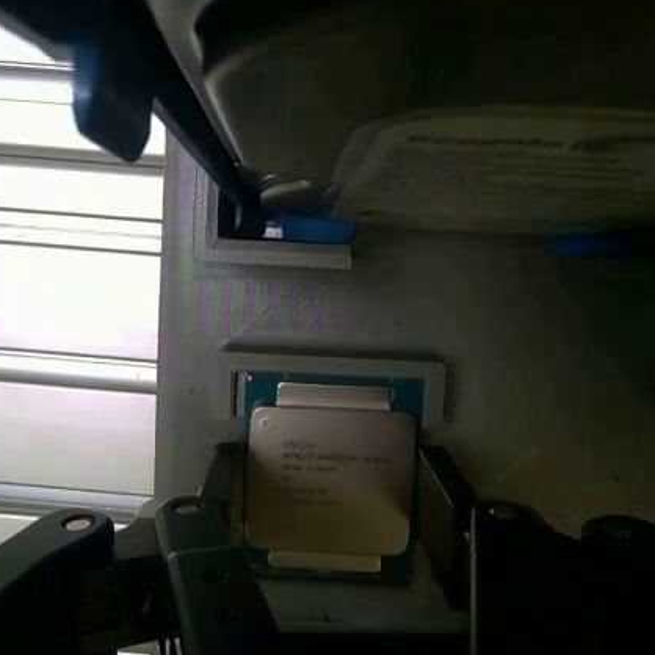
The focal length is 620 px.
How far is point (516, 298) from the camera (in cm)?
16.3
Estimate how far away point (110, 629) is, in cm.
9.5
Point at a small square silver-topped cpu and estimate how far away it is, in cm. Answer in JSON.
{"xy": [328, 469], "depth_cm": 15.5}
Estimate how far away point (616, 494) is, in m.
0.166
